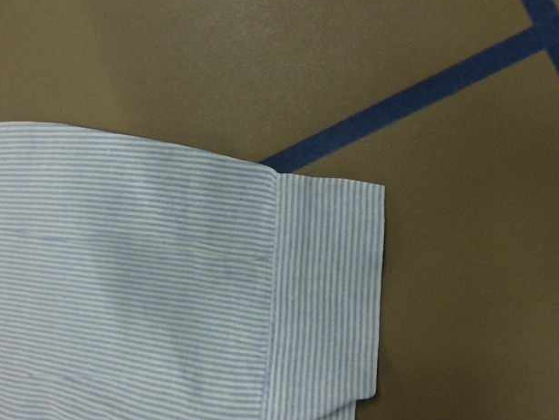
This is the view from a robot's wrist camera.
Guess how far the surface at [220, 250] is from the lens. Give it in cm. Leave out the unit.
17.7
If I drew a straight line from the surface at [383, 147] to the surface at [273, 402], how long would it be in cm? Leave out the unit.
11.2
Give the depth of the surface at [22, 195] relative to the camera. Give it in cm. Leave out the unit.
19.5
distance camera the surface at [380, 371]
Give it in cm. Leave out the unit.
17.4
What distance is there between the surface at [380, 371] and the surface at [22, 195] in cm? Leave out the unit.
17.9
